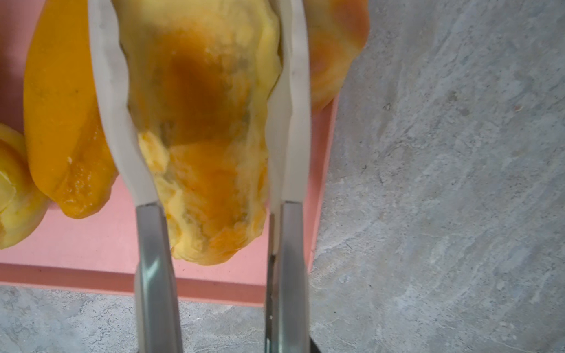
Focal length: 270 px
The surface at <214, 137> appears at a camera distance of 10.2 centimeters.
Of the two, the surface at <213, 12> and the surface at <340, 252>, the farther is the surface at <340, 252>.
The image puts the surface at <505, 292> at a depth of 24.0 centimeters.
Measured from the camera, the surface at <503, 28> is 20.5 centimeters away.
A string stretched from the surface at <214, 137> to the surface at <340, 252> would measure 14.2 centimeters.
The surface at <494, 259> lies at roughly 23.3 centimeters from the camera.
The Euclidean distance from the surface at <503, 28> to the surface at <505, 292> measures 17.2 centimeters.
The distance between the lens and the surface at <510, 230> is 23.1 centimeters.
